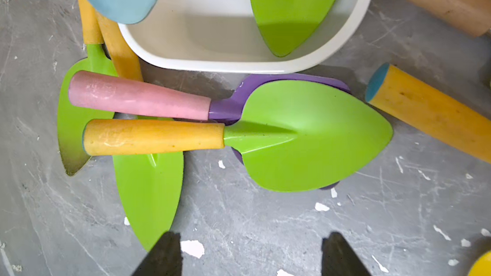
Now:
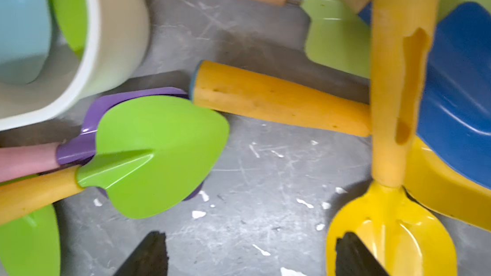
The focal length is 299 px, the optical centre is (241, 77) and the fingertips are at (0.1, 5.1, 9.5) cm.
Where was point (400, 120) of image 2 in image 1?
out of view
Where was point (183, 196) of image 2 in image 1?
[321, 184]
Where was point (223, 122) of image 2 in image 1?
[387, 128]
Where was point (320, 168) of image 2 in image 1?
[469, 204]
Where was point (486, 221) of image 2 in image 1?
out of view
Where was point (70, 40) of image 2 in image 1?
[252, 12]
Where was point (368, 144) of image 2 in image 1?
out of view
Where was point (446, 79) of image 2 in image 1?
out of view
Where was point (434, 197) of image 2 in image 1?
out of view
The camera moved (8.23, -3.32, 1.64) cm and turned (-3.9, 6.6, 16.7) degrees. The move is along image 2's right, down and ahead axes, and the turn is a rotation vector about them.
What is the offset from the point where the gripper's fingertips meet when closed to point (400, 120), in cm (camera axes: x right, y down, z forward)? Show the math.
In image 1: out of view, so can't triangulate
Estimated depth ≈ 14.1 cm
Right of the camera = (x - centre x) · depth / focal length = (400 - 241) · 14.1 / 299 = 7.5 cm
Down from the camera = (y - centre y) · depth / focal length = (120 - 77) · 14.1 / 299 = 2.0 cm
From the fingertips = (right, down, depth) - fingertips = (7.5, 2.0, 14.1) - (0.1, 5.1, 9.5) = (7.4, -3.1, 4.6) cm
Would the fingertips close on that exact spot? no
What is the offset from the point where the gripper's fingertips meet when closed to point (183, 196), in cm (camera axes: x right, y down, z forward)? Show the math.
In image 1: (321, 184)
Lens distortion: small
With the camera's turn undone = (321, 184) rotated by (3.9, -6.6, -16.7) degrees = (307, 138)
Shift in x = 307 - 183 = 124 px
Pixels from centre = 307 - 241 = 66 px
Depth = (focal length · move right - pixels from centre · move ahead) / shift = (299 · 8.23 - 66 · 1.64) / 124 = (2460.77 - 108.24) / 124 = 2352.53 / 124 = 19.0 cm
Right of the camera ≈ -3.8 cm
Down from the camera ≈ 7.0 cm
From the fingertips = (right, down, depth) - fingertips = (-3.8, 7.0, 19.0) - (0.1, 5.1, 9.5) = (-3.9, 1.9, 9.5) cm
Would the fingertips close on that exact spot? no
